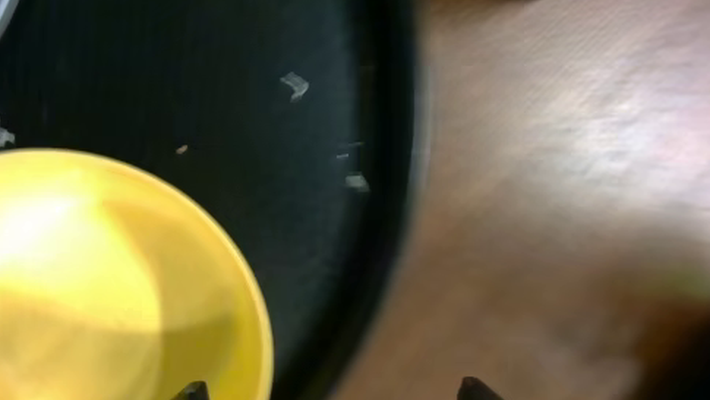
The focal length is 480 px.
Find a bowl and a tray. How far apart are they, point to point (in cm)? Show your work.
Bowl: at (65, 296), depth ≈ 17.6 cm
Tray: at (150, 68), depth ≈ 17.0 cm
Gap in the image plane ≈ 9.0 cm
Depth gap = 17.6 - 17.0 = 0.6 cm
Straight-line distance = sqrt(gap in the image plane^2 + depth gap^2) = sqrt(9.0^2 + 0.6^2) = 9.0 cm
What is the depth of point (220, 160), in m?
0.178
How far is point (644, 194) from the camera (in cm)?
20.3
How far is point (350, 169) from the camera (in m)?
0.184
